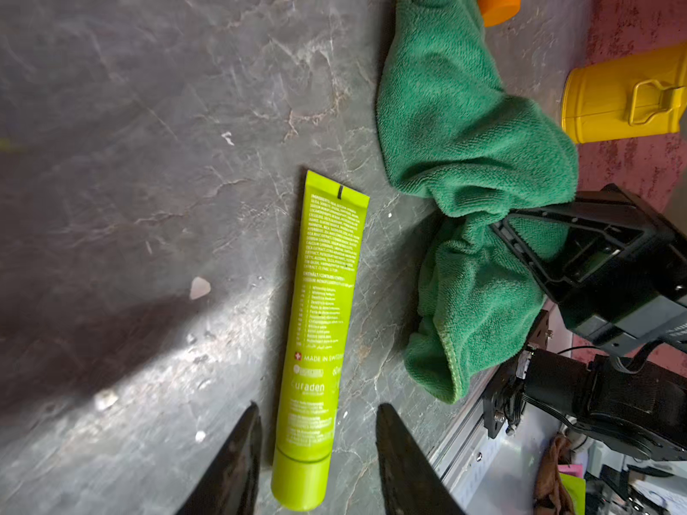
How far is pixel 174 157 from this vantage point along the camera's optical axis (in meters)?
0.103

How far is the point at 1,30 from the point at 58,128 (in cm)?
2.4

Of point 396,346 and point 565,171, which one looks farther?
point 396,346

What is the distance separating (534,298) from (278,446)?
0.190 metres

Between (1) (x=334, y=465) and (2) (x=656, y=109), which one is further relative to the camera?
(2) (x=656, y=109)

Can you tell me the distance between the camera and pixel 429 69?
6.35 inches

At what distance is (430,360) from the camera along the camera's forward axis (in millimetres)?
201

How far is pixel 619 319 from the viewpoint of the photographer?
0.186m

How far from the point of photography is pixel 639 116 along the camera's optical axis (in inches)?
14.15

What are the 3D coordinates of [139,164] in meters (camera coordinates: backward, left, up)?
(-0.096, 0.072, 0.031)

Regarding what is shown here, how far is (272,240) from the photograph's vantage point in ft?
0.449

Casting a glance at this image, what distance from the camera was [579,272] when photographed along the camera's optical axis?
208 mm

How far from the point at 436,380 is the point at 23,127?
219 millimetres

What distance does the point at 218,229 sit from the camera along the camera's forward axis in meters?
0.118

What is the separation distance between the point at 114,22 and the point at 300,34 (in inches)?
2.95

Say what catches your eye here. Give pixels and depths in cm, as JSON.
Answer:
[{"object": "tube", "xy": [322, 339], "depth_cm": 14.5}]

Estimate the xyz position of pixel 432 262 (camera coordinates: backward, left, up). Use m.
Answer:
(-0.223, -0.065, -0.003)

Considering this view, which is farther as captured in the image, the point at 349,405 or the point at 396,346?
the point at 396,346
